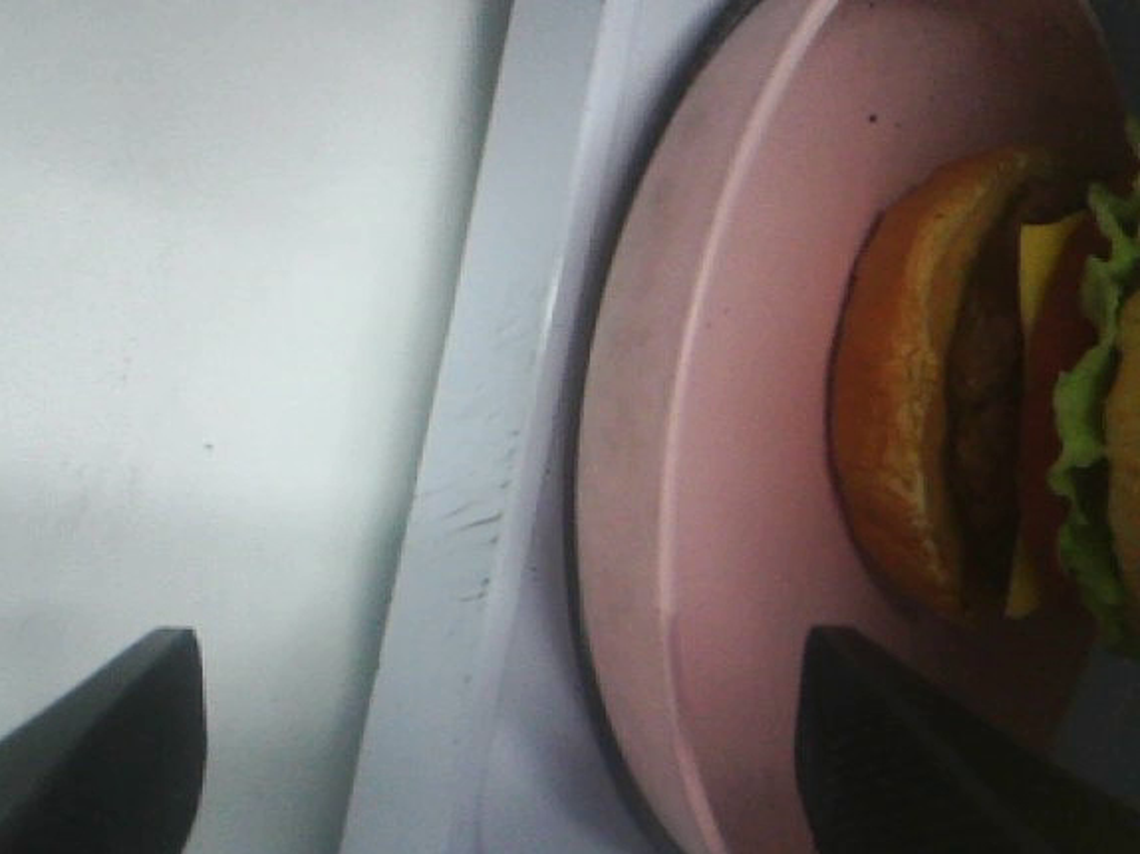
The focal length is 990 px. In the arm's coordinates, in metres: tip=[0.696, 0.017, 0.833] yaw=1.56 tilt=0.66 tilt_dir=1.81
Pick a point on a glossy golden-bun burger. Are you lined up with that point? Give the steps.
Glossy golden-bun burger: pixel (952, 378)
Going straight down, the gripper lands at: (215, 519)
Error right in the image ≈ 0.141 m
Error up in the image ≈ 0.025 m
Image right, in the arm's axes = (cos(yaw), sin(yaw)) = (cos(1.56), sin(1.56)) = (0.011, 1.000)
Image up, in the arm's axes = (-sin(yaw), cos(yaw)) = (-1.000, 0.011)
Move = error right × image right + error up × image up = 0.141 × (0.011, 1.000) + 0.025 × (-1.000, 0.011) = (-0.023, 0.141) m
Target = tip + move = (0.696, 0.017) + (-0.023, 0.141) = (0.673, 0.158) m
Length of the move = √((-0.023)² + 0.141²) = 0.143 m
Lined up (within 0.02 m)? 0.143 ≥ 0.02, so no
